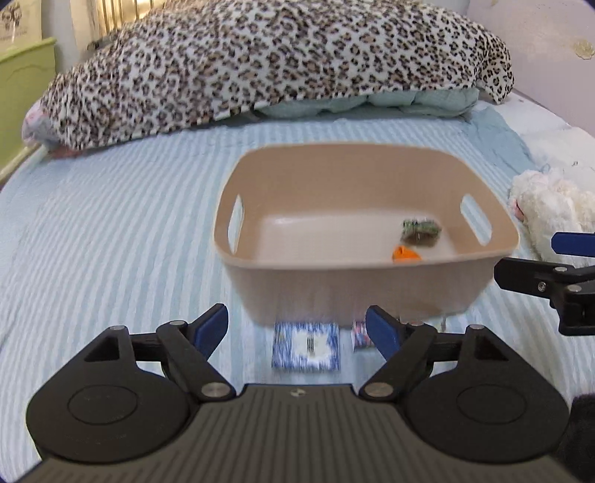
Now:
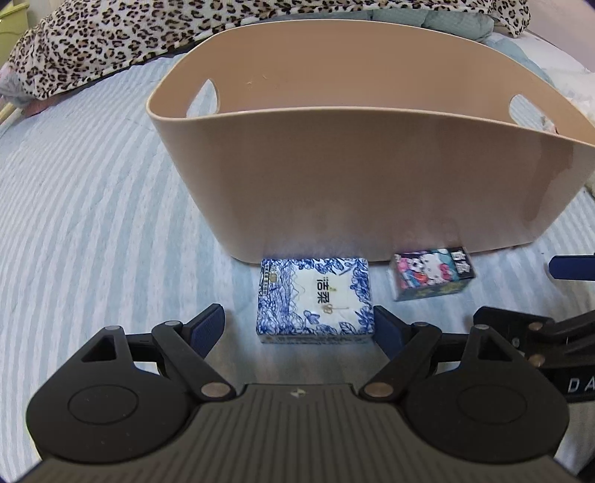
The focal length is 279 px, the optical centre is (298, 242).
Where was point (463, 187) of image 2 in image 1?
[389, 291]
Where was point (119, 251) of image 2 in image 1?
[174, 310]
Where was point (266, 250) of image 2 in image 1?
[277, 317]
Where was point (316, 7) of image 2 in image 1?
[319, 94]
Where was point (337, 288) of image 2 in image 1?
[318, 343]
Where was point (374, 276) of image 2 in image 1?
[342, 335]
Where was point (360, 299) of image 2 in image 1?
[331, 350]
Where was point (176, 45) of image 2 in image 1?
[198, 121]
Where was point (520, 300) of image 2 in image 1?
hidden
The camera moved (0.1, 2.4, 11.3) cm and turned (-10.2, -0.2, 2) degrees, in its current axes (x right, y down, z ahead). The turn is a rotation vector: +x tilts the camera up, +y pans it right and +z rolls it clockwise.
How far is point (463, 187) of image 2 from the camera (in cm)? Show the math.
Match in image 1: (389, 291)
Lens distortion: too large to triangulate
Depth ≈ 10.9 cm
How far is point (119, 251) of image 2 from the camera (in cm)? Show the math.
Match in image 1: (174, 310)
Lens distortion: too large to triangulate
Depth ≈ 18.6 cm
